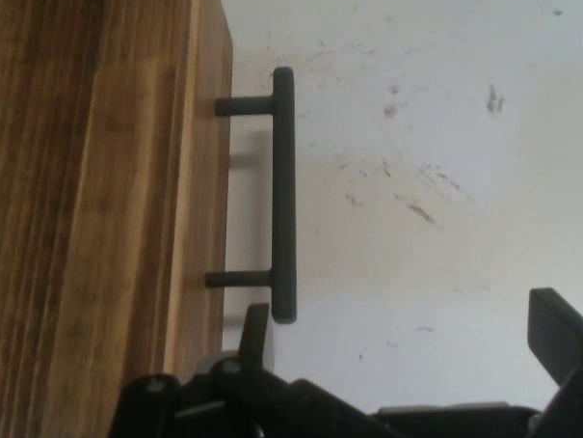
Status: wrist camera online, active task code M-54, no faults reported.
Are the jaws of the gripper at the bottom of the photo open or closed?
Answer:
The jaws of the gripper are open.
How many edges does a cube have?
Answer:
Twelve edges.
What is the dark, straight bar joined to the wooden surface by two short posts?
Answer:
It is a bar handle.
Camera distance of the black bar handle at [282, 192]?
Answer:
0.386 m
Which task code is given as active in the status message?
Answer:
The active task code is M-54.
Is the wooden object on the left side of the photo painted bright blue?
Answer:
No, it is brown.
